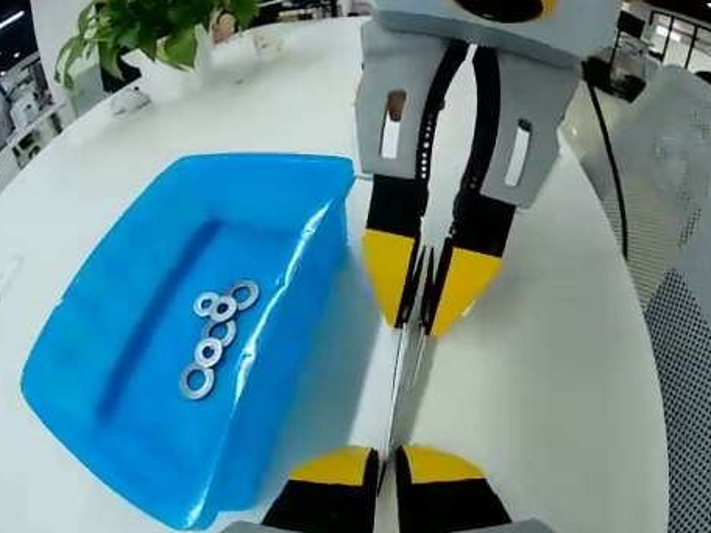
Judging by eye, point x=148, y=253 is 16.8 centimetres from the camera.
The tray seen at x=270, y=440 lies at roughly 11.4 centimetres from the camera.
The distance between the lens and the tweezers seen at x=396, y=388 is 13.4 centimetres.
The tweezers seen at x=396, y=388 and the tray seen at x=270, y=440 are 5.8 centimetres apart.
Seen from the camera, point x=122, y=320 lies at a depth of 14.9 centimetres.
Measured point to point, point x=122, y=320 and point x=169, y=434 are 7.1 centimetres apart.
Comparing point x=192, y=64 and point x=108, y=247, the more distant object is point x=192, y=64.
As the crow flies, point x=108, y=247 to point x=512, y=338 is 21.5 centimetres.
